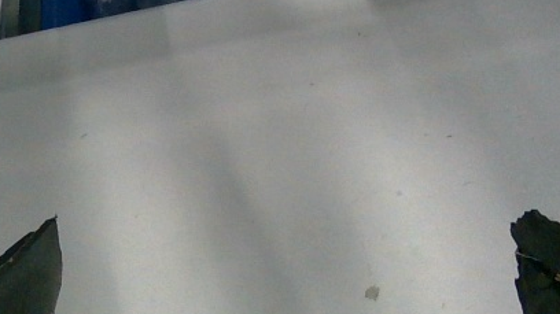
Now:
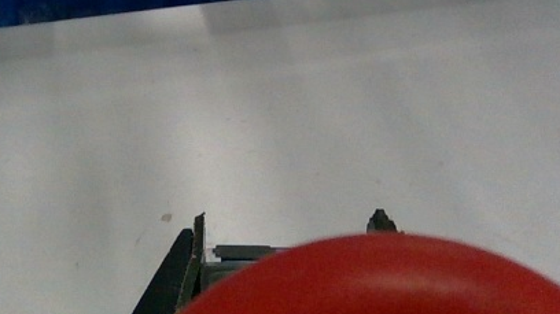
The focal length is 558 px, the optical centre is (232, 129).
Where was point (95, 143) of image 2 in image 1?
[251, 181]
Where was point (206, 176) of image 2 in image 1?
[414, 224]
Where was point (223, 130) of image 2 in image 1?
[422, 153]
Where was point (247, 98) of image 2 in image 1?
[445, 100]
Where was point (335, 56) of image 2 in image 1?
[553, 30]
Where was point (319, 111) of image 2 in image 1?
[550, 115]
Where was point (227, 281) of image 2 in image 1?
on the gripper
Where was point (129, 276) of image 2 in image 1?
out of view
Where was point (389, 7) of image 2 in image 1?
out of view
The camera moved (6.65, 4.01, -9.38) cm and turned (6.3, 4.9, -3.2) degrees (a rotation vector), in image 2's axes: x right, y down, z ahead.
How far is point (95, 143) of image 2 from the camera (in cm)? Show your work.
Match in image 1: (251, 181)
Lens distortion: small
Without the rotation = (251, 181) rotated by (-6.3, -4.9, 3.2) degrees = (198, 244)
Shift in x = 198 − 95 = 103 px
Pixels from centre = 198 − 232 = -34 px
Depth = (focal length × move right − pixels from centre × move ahead) ÷ shift = (558 × 6.65 − (-34) × (-9.38)) ÷ 103 = (3710.7 − 318.92) ÷ 103 = 3391.78 ÷ 103 = 32.9 cm
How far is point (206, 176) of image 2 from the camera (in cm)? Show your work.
Match in image 1: (414, 224)
Lens distortion: small
Without the rotation = (414, 224) rotated by (-6.3, -4.9, 3.2) degrees = (359, 294)
Shift in x = 359 − 206 = 153 px
Pixels from centre = 359 − 232 = 127 px
Depth = (focal length × move right − pixels from centre × move ahead) ÷ shift = (558 × 6.65 − 127 × (-9.38)) ÷ 153 = (3710.7 − (-1191.26)) ÷ 153 = 4901.96 ÷ 153 = 32.0 cm
